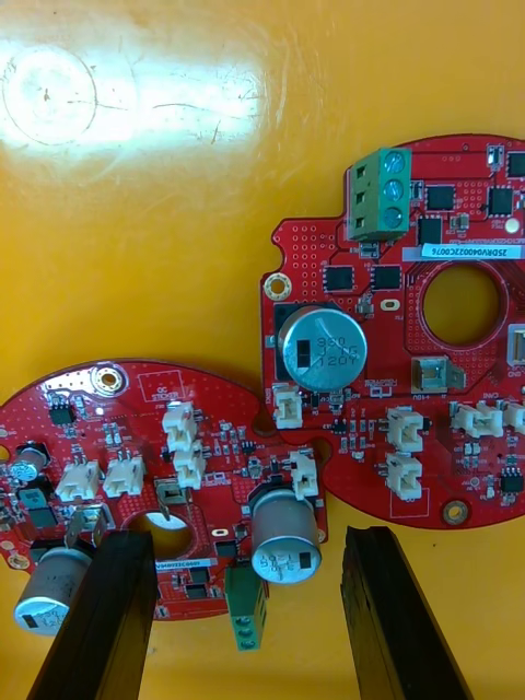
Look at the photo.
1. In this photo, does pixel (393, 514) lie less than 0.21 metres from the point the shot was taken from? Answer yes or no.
yes
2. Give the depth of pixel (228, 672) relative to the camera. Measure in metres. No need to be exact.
approximately 0.14 metres
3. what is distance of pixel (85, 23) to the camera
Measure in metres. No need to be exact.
approximately 0.09 metres
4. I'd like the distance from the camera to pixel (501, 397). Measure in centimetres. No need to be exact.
approximately 10 centimetres
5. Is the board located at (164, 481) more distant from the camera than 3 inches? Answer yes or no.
yes
